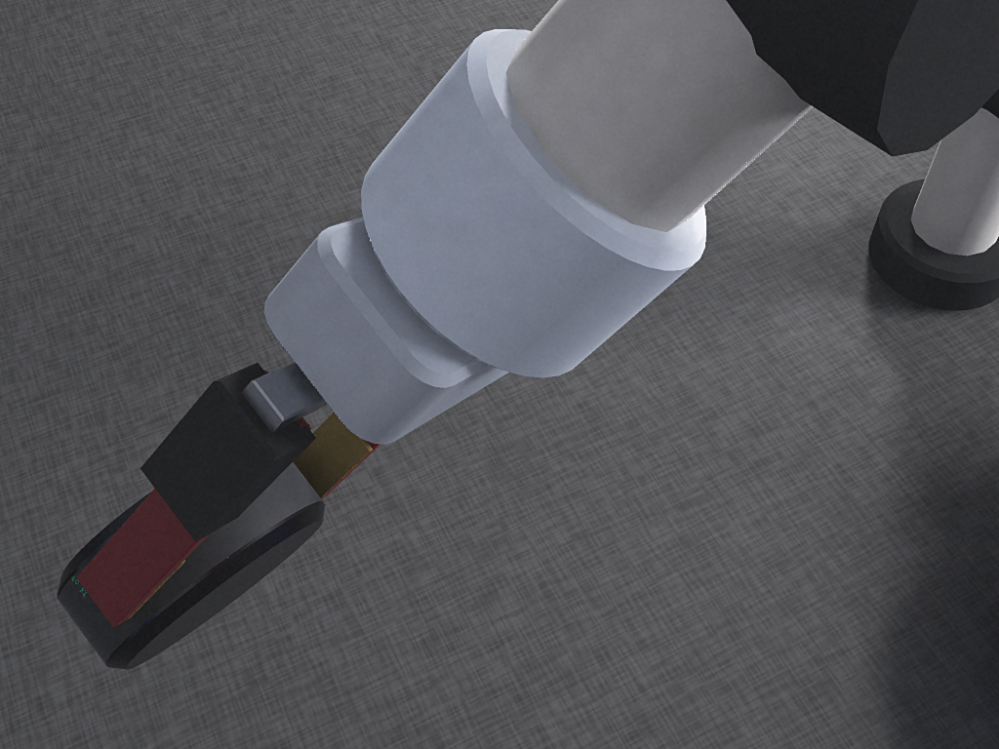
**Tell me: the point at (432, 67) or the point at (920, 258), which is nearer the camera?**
point at (920, 258)

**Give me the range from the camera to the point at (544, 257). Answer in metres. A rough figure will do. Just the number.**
0.24

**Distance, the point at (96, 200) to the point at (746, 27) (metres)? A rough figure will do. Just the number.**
0.68

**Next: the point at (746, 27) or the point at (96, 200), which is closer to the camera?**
point at (746, 27)

